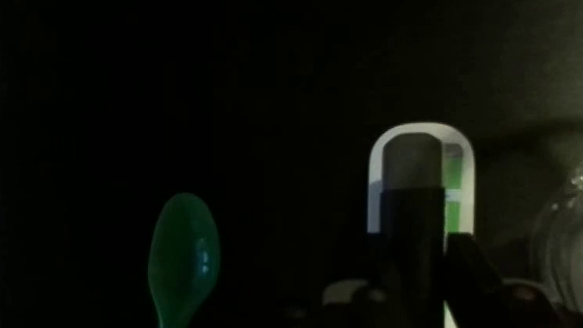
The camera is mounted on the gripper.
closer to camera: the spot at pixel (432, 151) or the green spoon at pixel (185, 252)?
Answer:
spot at pixel (432, 151)
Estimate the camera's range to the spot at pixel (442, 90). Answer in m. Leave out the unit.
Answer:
0.239
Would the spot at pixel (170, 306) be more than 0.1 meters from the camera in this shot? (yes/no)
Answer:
Yes.
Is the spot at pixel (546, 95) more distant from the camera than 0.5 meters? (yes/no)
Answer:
No.
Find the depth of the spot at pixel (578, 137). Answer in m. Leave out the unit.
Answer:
0.219
